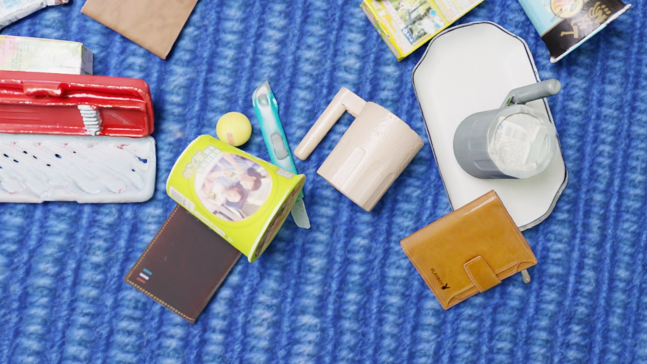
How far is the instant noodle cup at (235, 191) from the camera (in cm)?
62.0
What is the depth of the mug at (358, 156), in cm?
66.1
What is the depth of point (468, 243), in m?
0.66
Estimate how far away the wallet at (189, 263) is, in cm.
65.0
